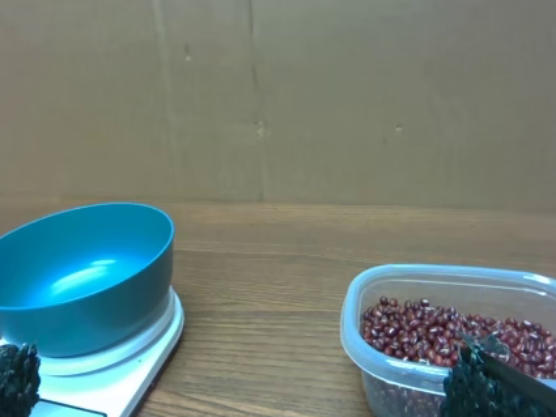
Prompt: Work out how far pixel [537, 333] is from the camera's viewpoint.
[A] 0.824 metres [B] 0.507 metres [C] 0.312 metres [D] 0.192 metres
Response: C

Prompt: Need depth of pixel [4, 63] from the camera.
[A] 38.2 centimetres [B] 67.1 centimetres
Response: B

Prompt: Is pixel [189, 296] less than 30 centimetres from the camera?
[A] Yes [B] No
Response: B

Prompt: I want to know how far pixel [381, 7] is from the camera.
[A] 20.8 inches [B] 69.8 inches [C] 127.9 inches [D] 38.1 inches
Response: A

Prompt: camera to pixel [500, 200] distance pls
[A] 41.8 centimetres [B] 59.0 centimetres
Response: B

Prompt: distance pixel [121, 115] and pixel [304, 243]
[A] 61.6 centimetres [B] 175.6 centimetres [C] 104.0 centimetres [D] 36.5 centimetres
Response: D

